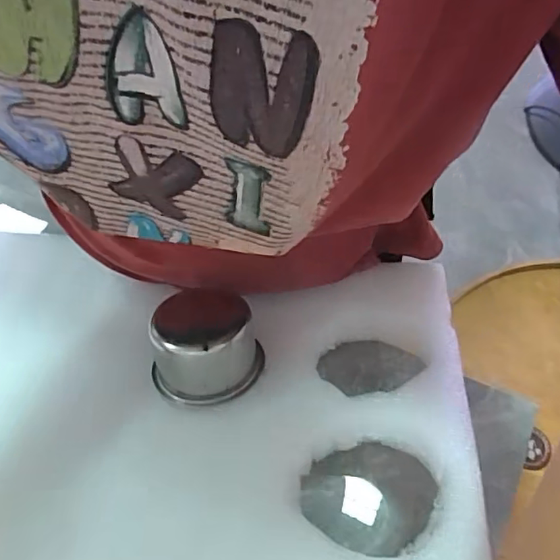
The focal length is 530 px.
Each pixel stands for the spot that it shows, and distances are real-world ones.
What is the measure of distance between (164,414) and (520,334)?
110.9cm

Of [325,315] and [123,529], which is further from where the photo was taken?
[325,315]

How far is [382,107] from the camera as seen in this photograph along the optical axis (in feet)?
0.63

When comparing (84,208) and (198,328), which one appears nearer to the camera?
(84,208)

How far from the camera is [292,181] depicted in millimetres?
230

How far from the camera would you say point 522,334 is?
124.8 centimetres

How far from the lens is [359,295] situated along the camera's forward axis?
47.8 centimetres

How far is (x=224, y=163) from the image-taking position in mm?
240

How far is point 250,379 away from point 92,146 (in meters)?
0.19

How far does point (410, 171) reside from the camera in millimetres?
246

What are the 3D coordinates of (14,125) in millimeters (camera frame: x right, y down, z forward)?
(-120, -69, 240)

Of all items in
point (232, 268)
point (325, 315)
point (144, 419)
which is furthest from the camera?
point (325, 315)

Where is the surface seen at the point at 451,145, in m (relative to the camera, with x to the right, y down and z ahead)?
(0.072, -0.057, 0.226)

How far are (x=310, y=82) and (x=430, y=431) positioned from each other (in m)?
0.23

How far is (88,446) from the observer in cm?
34.2

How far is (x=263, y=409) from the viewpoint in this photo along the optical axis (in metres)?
0.35

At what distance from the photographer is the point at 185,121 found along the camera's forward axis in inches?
8.91

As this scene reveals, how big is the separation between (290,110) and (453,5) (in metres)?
0.07

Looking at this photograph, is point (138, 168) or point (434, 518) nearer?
point (138, 168)

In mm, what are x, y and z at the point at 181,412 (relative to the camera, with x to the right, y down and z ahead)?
(-64, 86, 347)

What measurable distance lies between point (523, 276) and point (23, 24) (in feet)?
4.42

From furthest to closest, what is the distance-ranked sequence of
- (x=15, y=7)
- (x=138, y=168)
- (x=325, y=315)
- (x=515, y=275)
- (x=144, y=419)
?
(x=515, y=275) → (x=325, y=315) → (x=144, y=419) → (x=138, y=168) → (x=15, y=7)

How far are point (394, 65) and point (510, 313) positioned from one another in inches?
49.00
